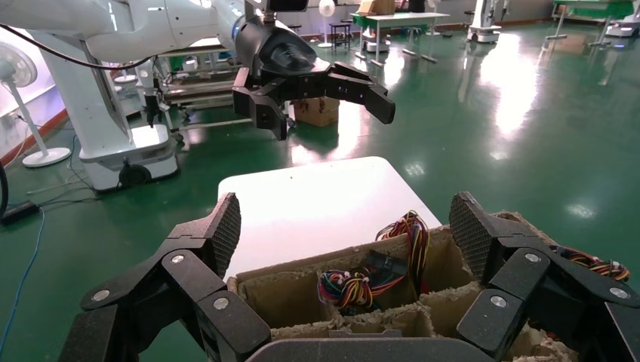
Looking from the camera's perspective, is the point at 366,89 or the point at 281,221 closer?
the point at 366,89

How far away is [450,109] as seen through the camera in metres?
3.321

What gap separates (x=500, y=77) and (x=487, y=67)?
19.94 inches

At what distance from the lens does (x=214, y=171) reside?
2456 millimetres

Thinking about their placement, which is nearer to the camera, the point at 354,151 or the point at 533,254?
the point at 533,254

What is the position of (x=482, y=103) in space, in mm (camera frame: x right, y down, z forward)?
(1672, -847, 3414)

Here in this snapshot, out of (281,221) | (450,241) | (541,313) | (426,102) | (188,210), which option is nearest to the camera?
(541,313)

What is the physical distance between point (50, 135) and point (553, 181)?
14.077ft

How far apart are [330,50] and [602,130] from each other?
171.45 inches

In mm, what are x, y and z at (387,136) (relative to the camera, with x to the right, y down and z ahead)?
(569, -425, 2870)

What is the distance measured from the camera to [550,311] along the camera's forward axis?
95 millimetres

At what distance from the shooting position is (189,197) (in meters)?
2.183

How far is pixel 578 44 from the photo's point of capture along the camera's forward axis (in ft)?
18.009

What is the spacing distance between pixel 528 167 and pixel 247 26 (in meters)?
2.496

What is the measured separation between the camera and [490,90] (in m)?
3.764

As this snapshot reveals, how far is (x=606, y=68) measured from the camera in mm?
4286

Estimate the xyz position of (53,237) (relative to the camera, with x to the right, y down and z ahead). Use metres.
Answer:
(-1.536, 0.304, 1.860)

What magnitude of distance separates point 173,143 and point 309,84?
231.2cm

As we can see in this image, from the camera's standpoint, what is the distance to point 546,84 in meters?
3.848

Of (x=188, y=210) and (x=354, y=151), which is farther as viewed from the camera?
(x=354, y=151)

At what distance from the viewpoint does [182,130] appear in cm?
309.9

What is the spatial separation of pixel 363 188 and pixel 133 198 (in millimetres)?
1812

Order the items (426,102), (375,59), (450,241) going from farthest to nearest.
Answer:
(375,59) > (426,102) > (450,241)
